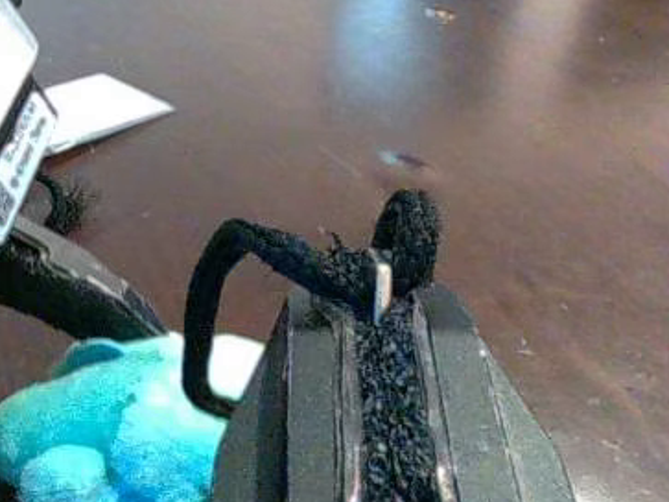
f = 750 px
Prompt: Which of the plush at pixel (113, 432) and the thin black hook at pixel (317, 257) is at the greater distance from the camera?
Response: the plush

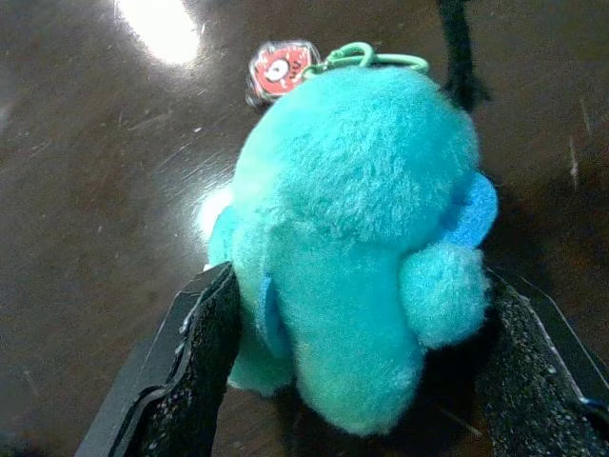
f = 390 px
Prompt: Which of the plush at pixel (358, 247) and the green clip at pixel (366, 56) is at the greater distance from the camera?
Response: the green clip

